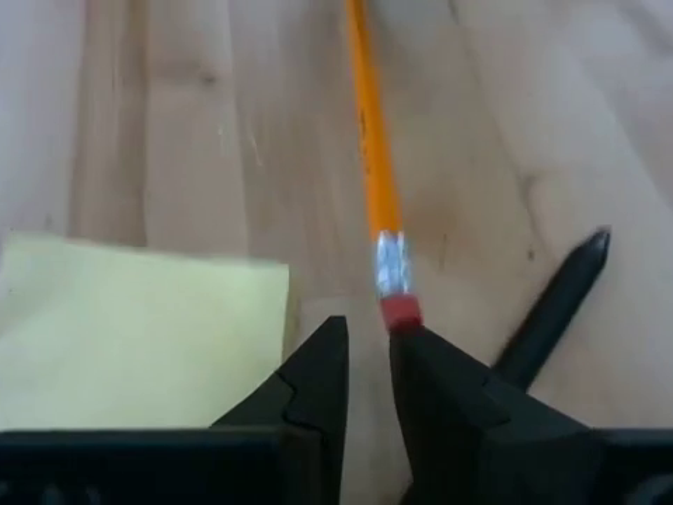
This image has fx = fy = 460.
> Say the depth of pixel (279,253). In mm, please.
136
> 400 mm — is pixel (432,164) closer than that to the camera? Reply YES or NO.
YES
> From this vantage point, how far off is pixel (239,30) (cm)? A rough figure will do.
19
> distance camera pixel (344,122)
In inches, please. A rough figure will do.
6
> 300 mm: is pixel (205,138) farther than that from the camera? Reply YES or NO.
NO
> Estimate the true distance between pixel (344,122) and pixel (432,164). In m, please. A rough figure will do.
0.04
